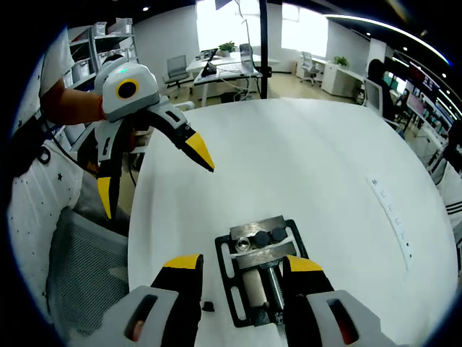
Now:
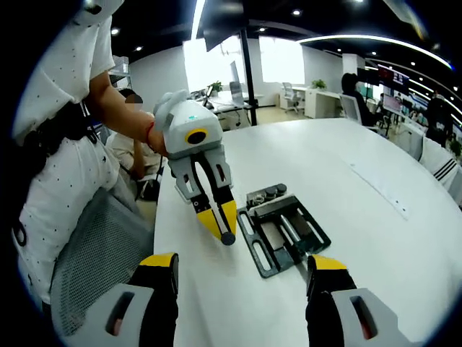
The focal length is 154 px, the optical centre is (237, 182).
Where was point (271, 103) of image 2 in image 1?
[286, 70]
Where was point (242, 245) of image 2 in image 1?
[218, 286]
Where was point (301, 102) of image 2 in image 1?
[319, 74]
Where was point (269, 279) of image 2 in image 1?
[242, 329]
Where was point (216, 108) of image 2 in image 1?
[219, 73]
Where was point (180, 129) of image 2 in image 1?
moved
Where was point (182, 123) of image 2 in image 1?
moved
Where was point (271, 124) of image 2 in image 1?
[282, 99]
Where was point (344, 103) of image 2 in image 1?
[367, 89]
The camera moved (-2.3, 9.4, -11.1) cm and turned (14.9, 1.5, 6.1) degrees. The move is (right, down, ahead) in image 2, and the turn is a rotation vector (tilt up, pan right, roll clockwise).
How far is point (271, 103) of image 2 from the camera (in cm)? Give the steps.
Match in image 1: (286, 70)
Lens distortion: too large to triangulate
Depth ≈ 371.9 cm
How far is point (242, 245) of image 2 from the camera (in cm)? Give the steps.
Match in image 1: (218, 286)
Lens distortion: too large to triangulate
Depth ≈ 25.7 cm
